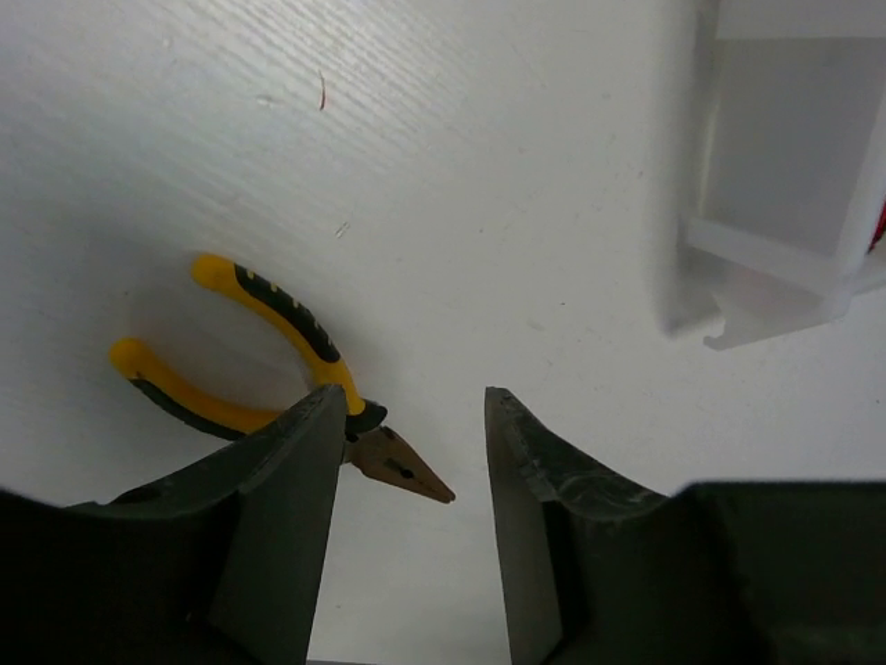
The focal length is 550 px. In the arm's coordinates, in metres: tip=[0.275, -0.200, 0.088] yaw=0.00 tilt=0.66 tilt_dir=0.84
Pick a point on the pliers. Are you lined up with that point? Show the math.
Pliers: pixel (377, 449)
Going straight down, the gripper lands at: (332, 313)
Error right in the image ≈ 0.013 m
Error up in the image ≈ -0.061 m
Image right, in the arm's axes = (cos(yaw), sin(yaw)) = (cos(0.00), sin(0.00)) = (1.000, 0.000)
Image up, in the arm's axes = (-sin(yaw), cos(yaw)) = (0.000, 1.000)
Move = error right × image right + error up × image up = 0.013 × (1.000, 0.000) + (-0.061) × (0.000, 1.000) = (0.013, -0.061) m
New position = tip + move = (0.275, -0.200) + (0.013, -0.061) = (0.288, -0.261) m
Length of the move = √(0.013² + (-0.061)²) = 0.062 m
Lined up (within 0.02 m)? 0.062 ≥ 0.02, so no
